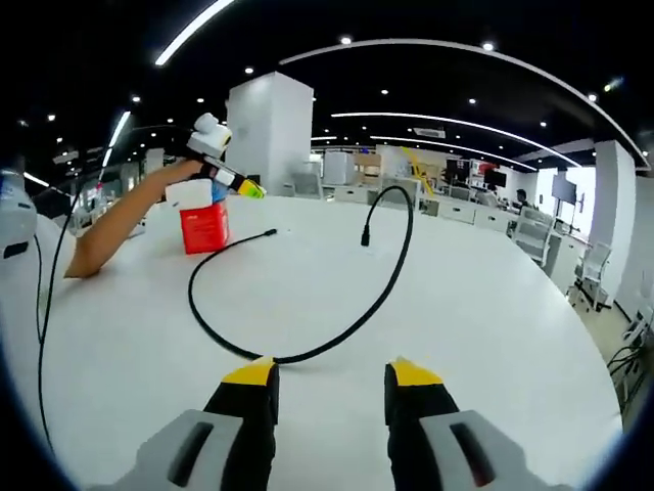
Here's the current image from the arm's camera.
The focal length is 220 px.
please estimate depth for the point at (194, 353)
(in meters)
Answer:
I'd say 0.16 meters.
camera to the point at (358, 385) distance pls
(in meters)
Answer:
The camera is 0.15 meters from the point at (358, 385).
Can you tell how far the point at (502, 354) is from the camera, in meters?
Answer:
0.16 meters, roughly.
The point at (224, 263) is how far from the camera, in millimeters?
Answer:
It's about 340 millimeters away.
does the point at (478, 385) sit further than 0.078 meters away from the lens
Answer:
Yep.
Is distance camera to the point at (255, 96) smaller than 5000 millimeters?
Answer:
Yep.
